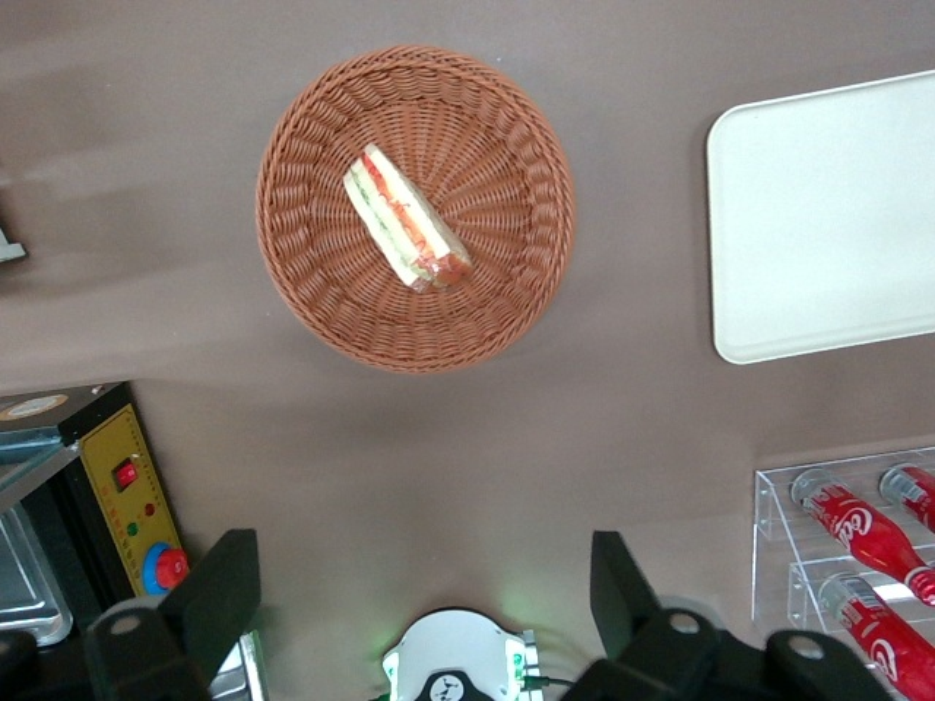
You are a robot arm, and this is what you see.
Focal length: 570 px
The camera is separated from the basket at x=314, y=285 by 22 inches.
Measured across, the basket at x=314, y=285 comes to 11 inches.
